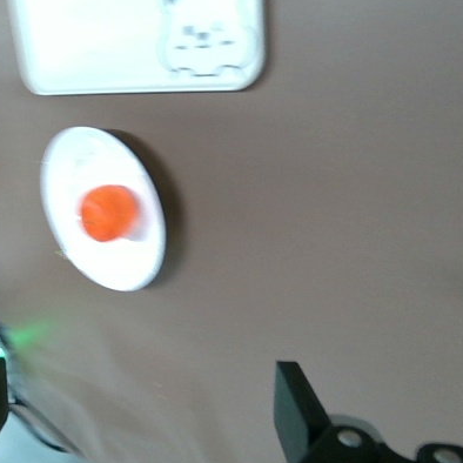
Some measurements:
Horizontal and vertical move so the jaws point at the orange near 107,206 in cm? No need to be exact. Digits only. Use signs: + is left and up. +7, +1
How far must I push the gripper forward so the fingertips line up with the orange near 107,206 in cm? No need to be exact. Digits only. 39
